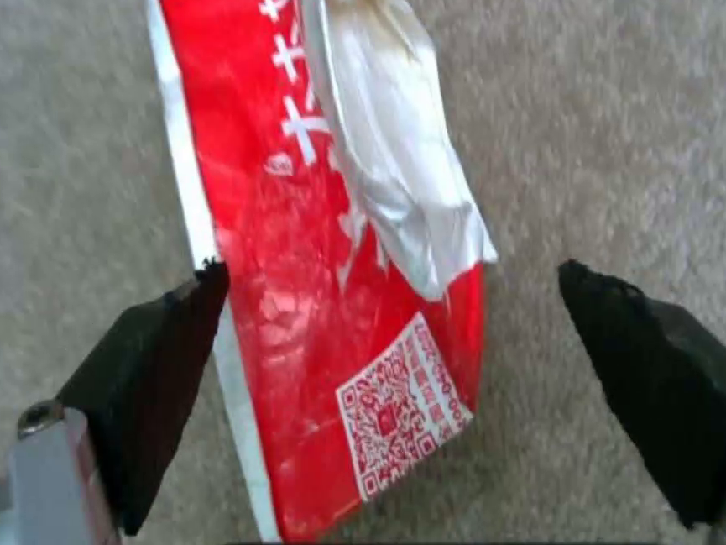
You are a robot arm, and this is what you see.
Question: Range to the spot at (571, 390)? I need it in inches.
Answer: about 5.3 in

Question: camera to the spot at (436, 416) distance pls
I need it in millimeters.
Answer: about 117 mm

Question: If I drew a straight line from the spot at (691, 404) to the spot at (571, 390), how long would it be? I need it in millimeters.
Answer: about 57 mm

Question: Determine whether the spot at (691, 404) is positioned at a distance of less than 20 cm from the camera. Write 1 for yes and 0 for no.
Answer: 1

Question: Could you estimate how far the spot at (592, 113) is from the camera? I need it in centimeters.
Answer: about 15.3 cm

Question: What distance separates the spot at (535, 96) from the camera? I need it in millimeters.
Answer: about 154 mm

